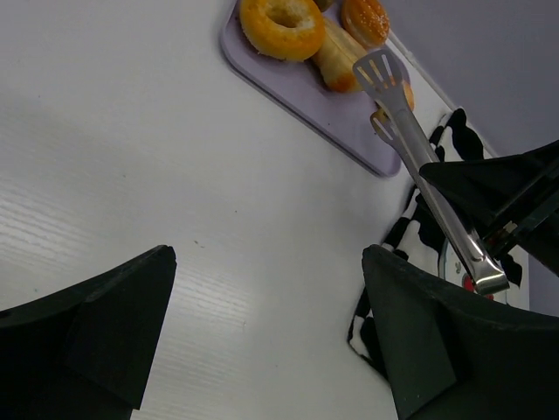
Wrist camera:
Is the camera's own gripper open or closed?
It is open
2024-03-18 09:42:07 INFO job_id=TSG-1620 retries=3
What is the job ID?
TSG-1620
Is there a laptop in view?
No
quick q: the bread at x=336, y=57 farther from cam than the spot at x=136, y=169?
Yes
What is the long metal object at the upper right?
It is a pair of metal tongs.
